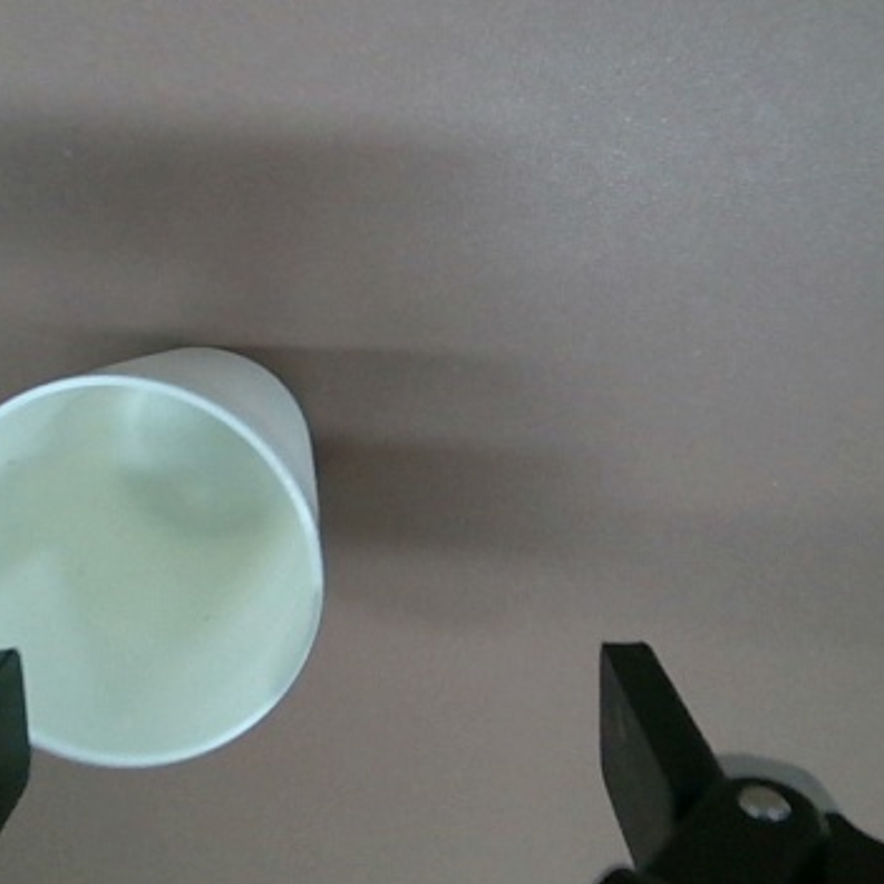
| lateral correction for the cup | left |
